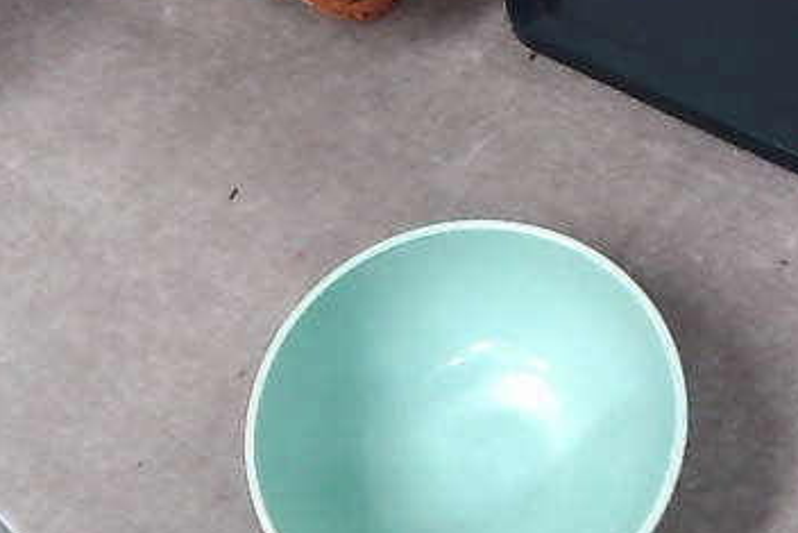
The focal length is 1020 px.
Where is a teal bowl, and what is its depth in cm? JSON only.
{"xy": [468, 407], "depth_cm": 33.1}
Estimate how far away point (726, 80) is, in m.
0.337
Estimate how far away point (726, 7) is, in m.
0.347
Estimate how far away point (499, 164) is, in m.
0.361
